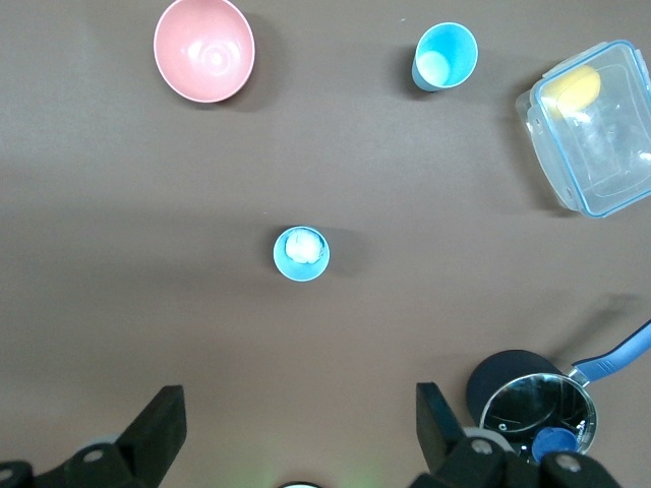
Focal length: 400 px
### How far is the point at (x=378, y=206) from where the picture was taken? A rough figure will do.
Around 24 inches.

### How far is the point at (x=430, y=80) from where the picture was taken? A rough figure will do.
Around 21 inches.

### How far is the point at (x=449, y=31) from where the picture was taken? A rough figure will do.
Around 20 inches.

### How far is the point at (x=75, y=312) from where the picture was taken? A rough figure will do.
Around 26 inches.

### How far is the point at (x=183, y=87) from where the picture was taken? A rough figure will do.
Around 22 inches.

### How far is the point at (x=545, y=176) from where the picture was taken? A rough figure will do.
Around 24 inches.

